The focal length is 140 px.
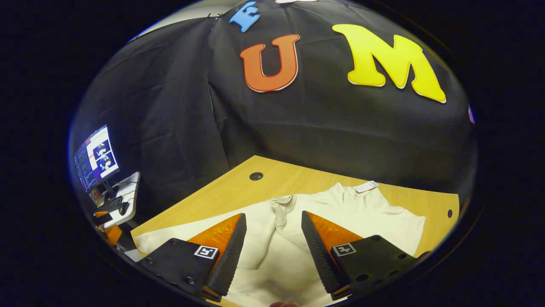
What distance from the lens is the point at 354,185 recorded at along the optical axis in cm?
39.9

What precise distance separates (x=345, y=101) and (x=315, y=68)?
16.0cm

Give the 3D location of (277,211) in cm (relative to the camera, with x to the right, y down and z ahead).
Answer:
(1.1, 15.3, 31.8)

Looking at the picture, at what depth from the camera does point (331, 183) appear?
1.431ft

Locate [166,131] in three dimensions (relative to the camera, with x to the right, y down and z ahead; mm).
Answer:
(-700, -190, 681)

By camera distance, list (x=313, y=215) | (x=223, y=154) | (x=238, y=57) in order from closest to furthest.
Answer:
(x=313, y=215)
(x=238, y=57)
(x=223, y=154)

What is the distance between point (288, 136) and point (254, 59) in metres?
0.423

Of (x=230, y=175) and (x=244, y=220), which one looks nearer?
(x=244, y=220)

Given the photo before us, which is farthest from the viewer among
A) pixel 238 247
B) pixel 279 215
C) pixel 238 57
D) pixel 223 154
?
pixel 223 154

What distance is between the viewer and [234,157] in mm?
856

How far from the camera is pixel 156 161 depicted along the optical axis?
722mm

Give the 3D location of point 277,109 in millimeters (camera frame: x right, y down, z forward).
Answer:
(15, -211, 510)

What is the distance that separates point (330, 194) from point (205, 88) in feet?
2.888

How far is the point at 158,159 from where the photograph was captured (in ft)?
2.405

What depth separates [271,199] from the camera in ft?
1.128

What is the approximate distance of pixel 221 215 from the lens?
0.364 m

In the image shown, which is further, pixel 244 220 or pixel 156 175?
pixel 156 175

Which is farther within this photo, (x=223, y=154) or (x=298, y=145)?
(x=223, y=154)

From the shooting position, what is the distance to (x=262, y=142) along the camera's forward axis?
2.114 ft

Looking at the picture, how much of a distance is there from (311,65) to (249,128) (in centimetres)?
43.2

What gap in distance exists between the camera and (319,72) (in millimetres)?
346

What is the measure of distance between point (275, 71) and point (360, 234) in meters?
0.640

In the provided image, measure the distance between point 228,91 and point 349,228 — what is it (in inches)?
31.81
